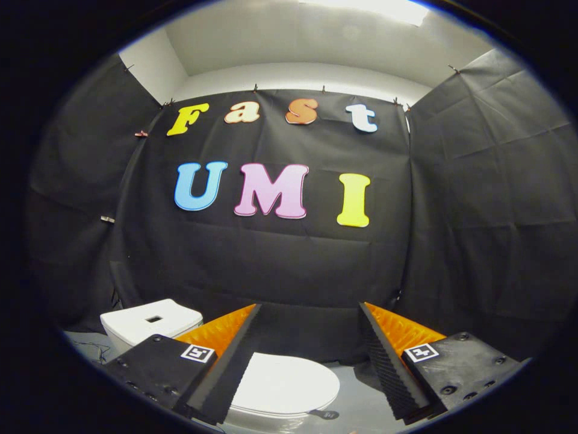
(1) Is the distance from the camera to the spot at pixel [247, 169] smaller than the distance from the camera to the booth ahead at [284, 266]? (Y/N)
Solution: N
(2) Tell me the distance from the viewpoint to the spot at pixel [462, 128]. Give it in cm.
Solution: Depth: 57.1 centimetres.
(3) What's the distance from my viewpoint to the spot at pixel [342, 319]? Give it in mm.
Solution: About 808 millimetres.
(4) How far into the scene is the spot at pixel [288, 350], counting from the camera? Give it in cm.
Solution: Close to 78.1 centimetres.
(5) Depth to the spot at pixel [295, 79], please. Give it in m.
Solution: That's 1.220 metres.
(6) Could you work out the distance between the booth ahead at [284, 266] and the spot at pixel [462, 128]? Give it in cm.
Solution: Just about 117.8 centimetres.
